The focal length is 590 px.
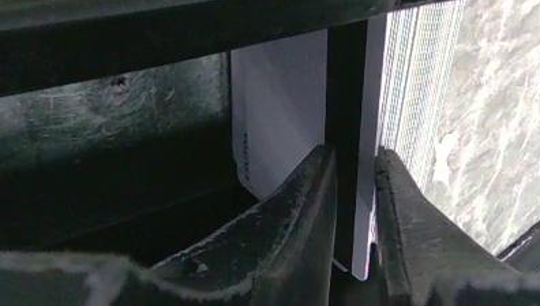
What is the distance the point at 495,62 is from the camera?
245 millimetres

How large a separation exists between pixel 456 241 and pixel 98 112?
119 mm

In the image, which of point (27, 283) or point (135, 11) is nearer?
point (27, 283)

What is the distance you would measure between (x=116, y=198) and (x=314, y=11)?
0.398 feet

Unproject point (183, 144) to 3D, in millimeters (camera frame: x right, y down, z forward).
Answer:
(-26, -3, 194)

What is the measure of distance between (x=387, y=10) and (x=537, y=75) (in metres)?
0.20

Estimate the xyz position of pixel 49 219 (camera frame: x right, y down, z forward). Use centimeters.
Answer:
(-6.2, 1.8, 18.6)

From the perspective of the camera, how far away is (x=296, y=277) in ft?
0.27

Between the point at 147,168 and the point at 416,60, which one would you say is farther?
the point at 416,60

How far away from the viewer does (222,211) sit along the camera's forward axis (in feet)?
0.66

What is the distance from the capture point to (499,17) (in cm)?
22.9

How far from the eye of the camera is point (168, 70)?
0.578 ft

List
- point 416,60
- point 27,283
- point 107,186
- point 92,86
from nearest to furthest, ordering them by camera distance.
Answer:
1. point 27,283
2. point 92,86
3. point 107,186
4. point 416,60

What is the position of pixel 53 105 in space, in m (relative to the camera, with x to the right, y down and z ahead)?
(-0.056, -0.013, 0.168)

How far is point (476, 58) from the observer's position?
0.24 metres

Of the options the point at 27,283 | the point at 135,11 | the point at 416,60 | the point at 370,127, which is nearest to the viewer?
the point at 27,283

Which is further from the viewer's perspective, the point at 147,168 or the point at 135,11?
the point at 147,168

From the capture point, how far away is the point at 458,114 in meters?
0.26

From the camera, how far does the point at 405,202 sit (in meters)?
0.10

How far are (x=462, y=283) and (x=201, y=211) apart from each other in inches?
6.74

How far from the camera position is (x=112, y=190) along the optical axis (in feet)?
0.63

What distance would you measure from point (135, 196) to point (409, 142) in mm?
116

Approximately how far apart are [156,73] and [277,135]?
4.0 centimetres
